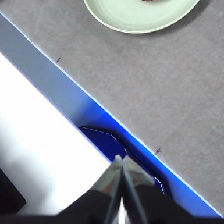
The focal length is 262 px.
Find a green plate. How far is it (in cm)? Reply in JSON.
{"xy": [135, 10], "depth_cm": 42.4}
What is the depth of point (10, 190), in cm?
38.8
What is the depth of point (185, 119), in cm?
37.2
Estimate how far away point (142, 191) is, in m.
0.096
